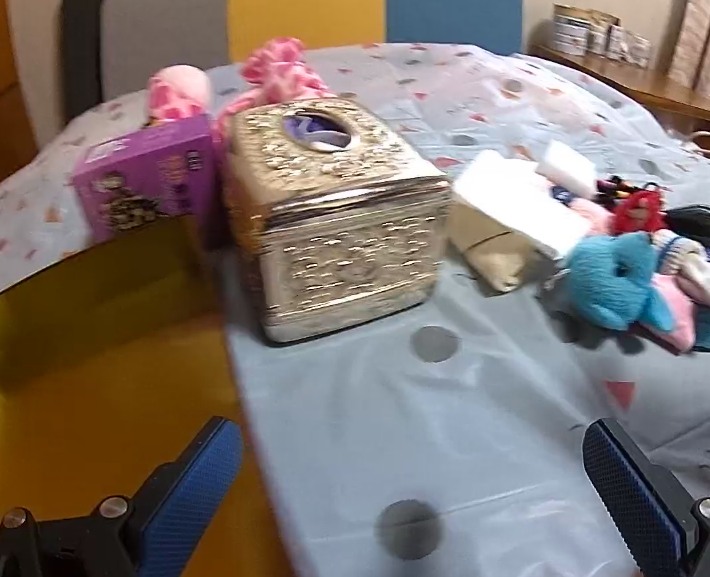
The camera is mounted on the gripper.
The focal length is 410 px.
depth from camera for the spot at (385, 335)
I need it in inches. About 10.2 in from the camera.
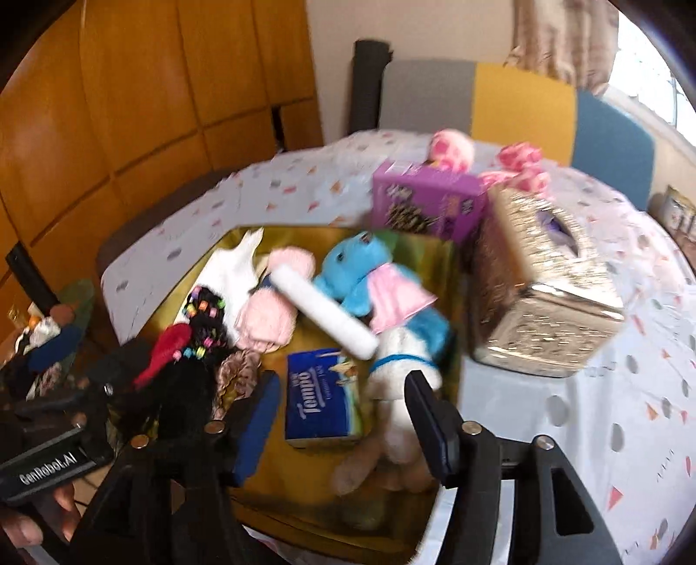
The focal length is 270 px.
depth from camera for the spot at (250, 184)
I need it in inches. About 22.3 in from the camera.
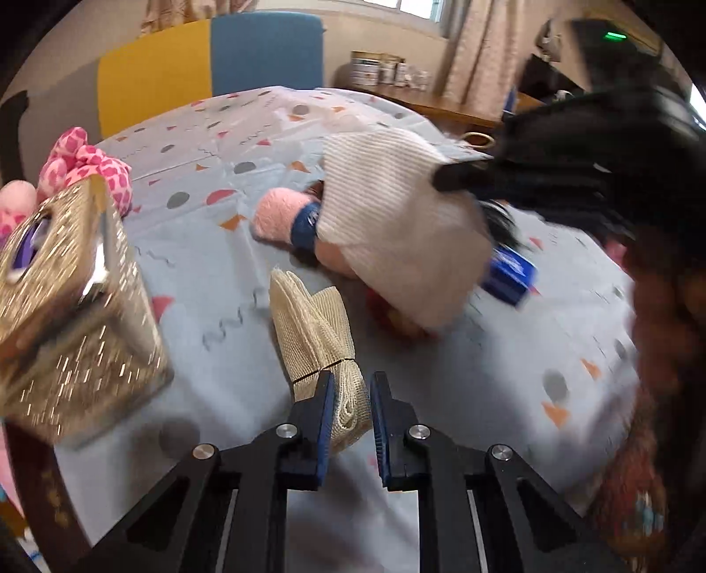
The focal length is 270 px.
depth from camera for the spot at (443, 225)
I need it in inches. About 6.4 in from the camera.
